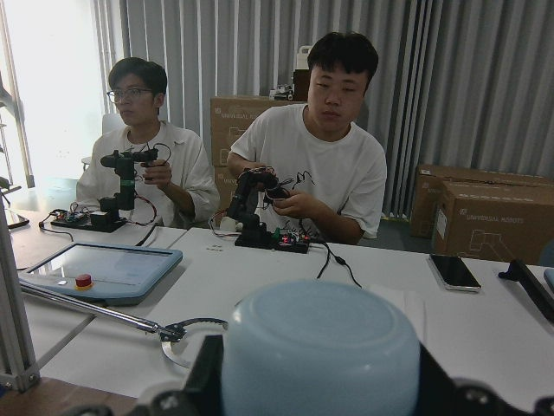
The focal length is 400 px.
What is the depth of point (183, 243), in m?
1.094
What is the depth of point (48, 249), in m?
1.026
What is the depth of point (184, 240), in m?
1.112
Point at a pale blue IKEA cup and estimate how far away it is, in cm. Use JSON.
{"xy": [316, 347], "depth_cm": 10.9}
